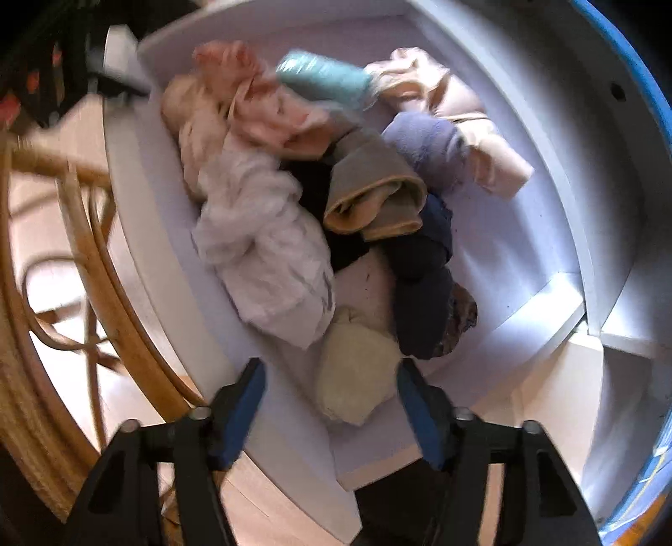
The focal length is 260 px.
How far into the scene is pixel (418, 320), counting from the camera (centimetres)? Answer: 19.6
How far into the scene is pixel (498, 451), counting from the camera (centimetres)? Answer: 5.8
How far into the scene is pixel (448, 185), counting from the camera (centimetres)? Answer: 18.3
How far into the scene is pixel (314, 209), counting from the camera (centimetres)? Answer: 18.2
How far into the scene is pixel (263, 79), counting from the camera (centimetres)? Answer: 12.8
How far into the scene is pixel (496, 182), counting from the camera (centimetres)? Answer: 17.2
